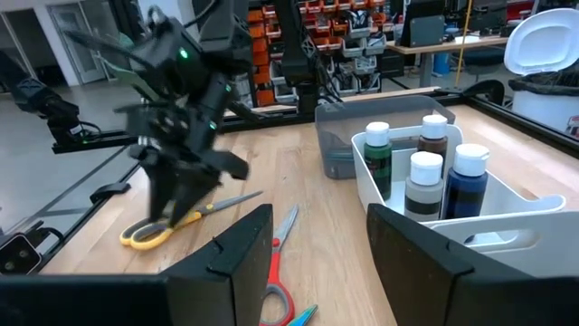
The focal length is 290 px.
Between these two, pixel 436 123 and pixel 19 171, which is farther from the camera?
pixel 19 171

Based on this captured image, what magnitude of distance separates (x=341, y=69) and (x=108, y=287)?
94.47 inches

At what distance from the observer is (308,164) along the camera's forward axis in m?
0.51

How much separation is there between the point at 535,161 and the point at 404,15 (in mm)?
2013

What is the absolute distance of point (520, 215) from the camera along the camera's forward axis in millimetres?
213

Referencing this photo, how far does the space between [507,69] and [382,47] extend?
2.625ft

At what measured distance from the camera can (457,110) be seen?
0.66 meters

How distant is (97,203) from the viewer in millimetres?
476

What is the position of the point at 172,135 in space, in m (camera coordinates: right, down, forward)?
(-0.132, -0.033, 0.328)

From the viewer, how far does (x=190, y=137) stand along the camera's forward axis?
1.137 ft

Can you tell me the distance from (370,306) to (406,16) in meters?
2.29

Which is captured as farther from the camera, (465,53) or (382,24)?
(465,53)

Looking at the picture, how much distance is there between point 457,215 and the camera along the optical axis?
28.6 centimetres

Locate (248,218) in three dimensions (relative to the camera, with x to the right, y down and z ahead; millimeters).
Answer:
(-13, 17, 91)

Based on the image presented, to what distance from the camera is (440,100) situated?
68.4 centimetres

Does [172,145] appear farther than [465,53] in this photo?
No

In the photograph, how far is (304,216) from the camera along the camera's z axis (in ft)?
1.25
